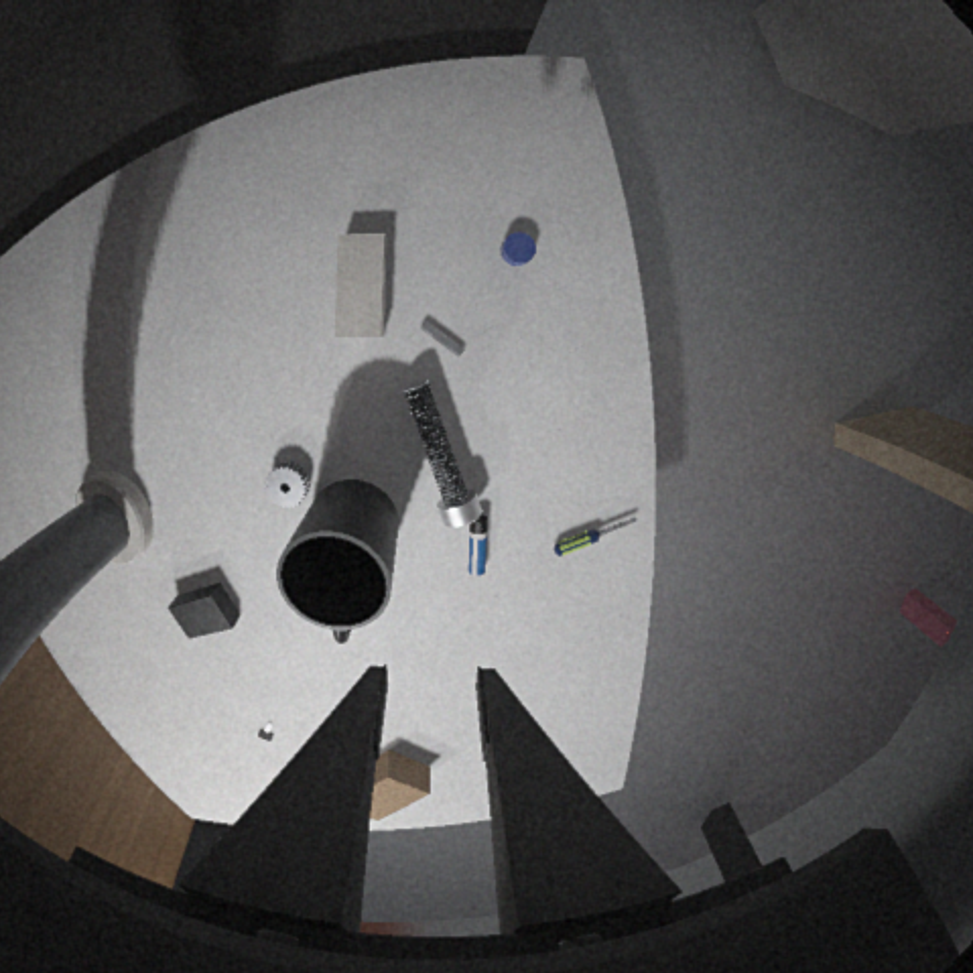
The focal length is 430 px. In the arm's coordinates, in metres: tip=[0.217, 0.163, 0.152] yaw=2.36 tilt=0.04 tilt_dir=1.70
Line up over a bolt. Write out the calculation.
Bolt: pixel (439, 453)
Going straight down, the gripper lands at: (427, 443)
Offset right in the picture: about 0.010 m
Offset up in the picture: about -0.007 m
Picture right, in the arm's axes = (cos(yaw), sin(yaw)) = (cos(2.36), sin(2.36)) = (-0.710, 0.704)
Picture up, in the arm's axes = (-sin(yaw), cos(yaw)) = (-0.704, -0.710)
Move = offset right * picture right + offset up * picture up = 0.010 * (-0.710, 0.704) + (-0.007) * (-0.704, -0.710) = (-0.002, 0.012) m
New position = tip + move = (0.217, 0.163) + (-0.002, 0.012) = (0.215, 0.175) m
Distance to move = sqrt((-0.002)^2 + 0.012^2) = 0.012 m
Lined up to begin with (within 0.02 m)? 0.012 < 0.02, so yes
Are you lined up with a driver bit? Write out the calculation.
Driver bit: pixel (441, 338)
Going straight down, the gripper lands at: (427, 443)
Offset right in the picture: about 0.009 m
Offset up in the picture: about 0.073 m
Picture right, in the arm's axes = (cos(yaw), sin(yaw)) = (cos(2.36), sin(2.36)) = (-0.710, 0.704)
Picture up, in the arm's axes = (-sin(yaw), cos(yaw)) = (-0.704, -0.710)
Move = offset right * picture right + offset up * picture up = 0.009 * (-0.710, 0.704) + 0.073 * (-0.704, -0.710) = (-0.058, -0.045) m
New position = tip + move = (0.217, 0.163) + (-0.058, -0.045) = (0.159, 0.118) m
Distance to move = sqrt((-0.058)^2 + (-0.045)^2) = 0.073 m
Lined up (within 0.02 m)? 0.073 >= 0.02, so no
